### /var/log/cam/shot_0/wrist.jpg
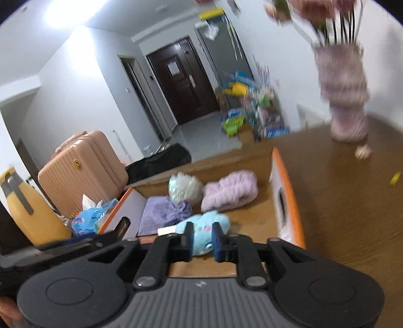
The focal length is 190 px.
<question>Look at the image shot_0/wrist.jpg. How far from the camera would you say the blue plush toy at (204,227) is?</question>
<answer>0.27m.</answer>
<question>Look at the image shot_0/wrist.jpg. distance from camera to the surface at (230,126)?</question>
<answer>2.56m.</answer>
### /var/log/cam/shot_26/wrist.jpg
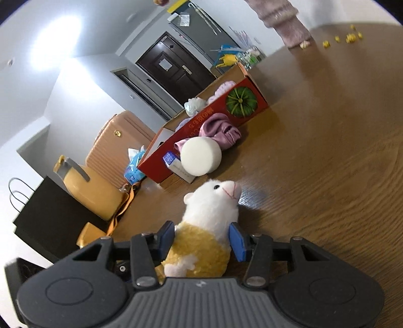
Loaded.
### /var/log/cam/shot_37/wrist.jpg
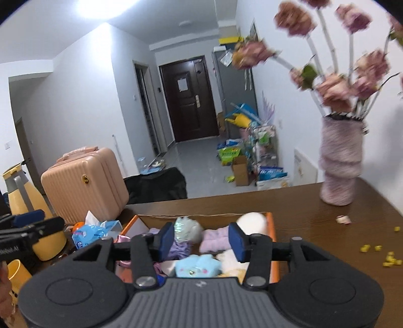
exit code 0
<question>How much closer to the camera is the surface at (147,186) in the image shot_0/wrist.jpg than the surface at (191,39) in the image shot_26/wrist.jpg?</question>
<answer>1.89m.</answer>
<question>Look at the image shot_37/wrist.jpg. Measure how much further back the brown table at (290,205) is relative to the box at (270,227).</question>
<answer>0.16m.</answer>
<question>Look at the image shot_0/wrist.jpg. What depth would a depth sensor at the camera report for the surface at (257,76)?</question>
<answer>2.08m.</answer>
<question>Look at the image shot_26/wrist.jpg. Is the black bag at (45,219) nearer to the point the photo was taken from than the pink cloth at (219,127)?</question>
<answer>Nope.</answer>
